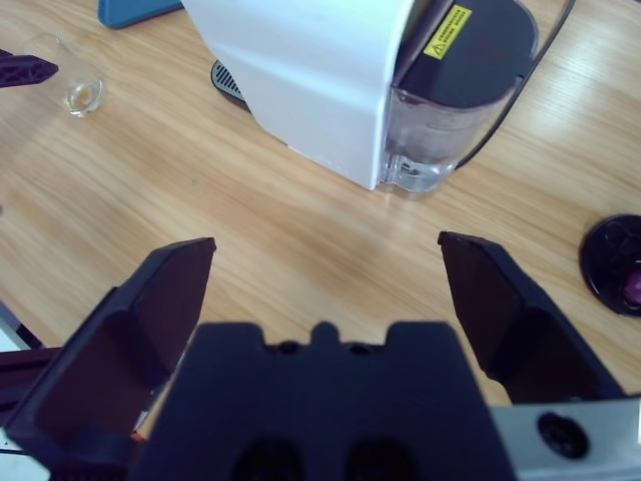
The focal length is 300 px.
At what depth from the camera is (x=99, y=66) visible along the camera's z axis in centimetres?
44.5

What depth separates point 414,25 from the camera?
19.9 cm

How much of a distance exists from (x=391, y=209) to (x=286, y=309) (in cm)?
16.8

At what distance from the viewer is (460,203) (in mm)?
343

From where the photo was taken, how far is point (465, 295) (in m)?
0.100

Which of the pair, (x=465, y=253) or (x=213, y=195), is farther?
(x=213, y=195)

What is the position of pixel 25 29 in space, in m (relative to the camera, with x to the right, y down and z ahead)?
(-0.539, -0.400, 0.487)

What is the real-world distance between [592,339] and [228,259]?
405 millimetres

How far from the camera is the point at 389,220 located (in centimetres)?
34.9

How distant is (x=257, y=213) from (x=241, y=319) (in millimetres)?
128

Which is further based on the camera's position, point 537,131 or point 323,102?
point 537,131

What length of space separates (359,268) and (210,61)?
14.34 inches

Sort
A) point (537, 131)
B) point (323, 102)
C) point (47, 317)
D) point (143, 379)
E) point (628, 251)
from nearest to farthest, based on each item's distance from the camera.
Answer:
point (143, 379) → point (323, 102) → point (628, 251) → point (537, 131) → point (47, 317)

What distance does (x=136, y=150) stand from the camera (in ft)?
1.336

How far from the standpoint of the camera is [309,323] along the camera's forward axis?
336 mm

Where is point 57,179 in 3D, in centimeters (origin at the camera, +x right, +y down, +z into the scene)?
(-38.3, -10.5, 41.4)

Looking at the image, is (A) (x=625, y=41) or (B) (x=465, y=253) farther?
(A) (x=625, y=41)

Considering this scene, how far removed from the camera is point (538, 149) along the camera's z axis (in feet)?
1.131

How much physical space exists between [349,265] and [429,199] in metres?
0.121

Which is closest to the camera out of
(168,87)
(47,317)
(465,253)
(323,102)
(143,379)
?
(143,379)

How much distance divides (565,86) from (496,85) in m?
0.268

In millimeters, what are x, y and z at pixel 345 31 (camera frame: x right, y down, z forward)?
(10, -136, 181)

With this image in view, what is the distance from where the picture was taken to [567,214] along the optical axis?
32.7cm
